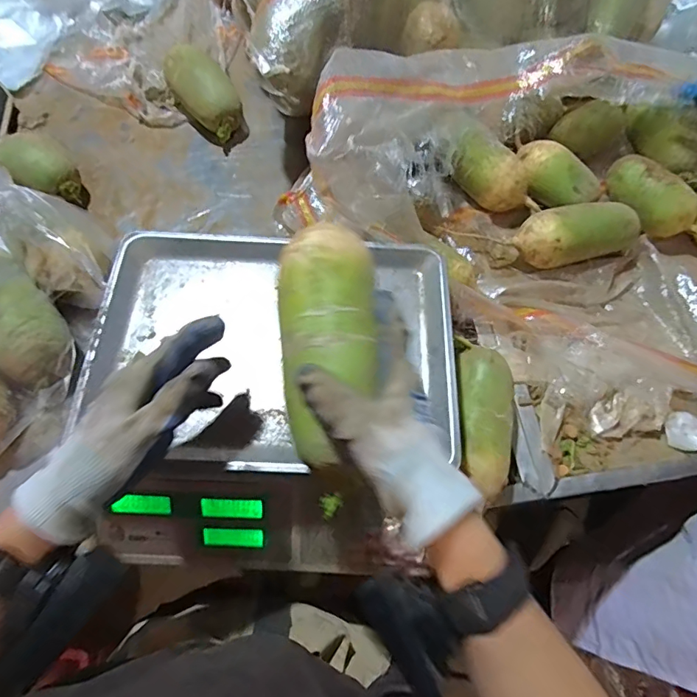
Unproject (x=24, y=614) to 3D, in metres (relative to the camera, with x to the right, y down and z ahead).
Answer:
(-0.182, 0.149, 0.266)

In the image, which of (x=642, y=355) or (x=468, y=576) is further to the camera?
(x=642, y=355)

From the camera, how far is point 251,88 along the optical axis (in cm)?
81.4

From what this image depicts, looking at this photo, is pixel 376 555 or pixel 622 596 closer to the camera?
pixel 376 555

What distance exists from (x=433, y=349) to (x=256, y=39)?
448 mm

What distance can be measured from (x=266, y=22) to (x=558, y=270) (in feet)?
1.58

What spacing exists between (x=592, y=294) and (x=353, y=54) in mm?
417

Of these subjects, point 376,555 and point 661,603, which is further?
point 661,603

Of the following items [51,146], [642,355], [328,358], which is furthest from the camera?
[51,146]

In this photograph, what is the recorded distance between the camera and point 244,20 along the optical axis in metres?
0.69

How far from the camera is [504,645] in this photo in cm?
27.0

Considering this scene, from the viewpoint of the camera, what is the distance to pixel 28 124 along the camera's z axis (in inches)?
29.12

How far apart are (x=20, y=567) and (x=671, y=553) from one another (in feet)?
2.15

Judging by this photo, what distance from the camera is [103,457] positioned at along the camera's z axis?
0.934 feet

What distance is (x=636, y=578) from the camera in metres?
0.61

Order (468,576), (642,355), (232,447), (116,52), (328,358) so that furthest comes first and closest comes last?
(116,52)
(642,355)
(232,447)
(328,358)
(468,576)

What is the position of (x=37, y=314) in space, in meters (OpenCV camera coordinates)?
(-0.340, -0.037, 0.516)

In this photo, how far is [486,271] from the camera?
622mm

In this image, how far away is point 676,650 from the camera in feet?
1.81

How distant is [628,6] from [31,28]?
0.96m

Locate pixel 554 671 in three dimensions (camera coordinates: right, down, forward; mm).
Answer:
(112, 176, 257)

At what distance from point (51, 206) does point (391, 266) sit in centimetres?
37.7

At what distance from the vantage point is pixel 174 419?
303 millimetres
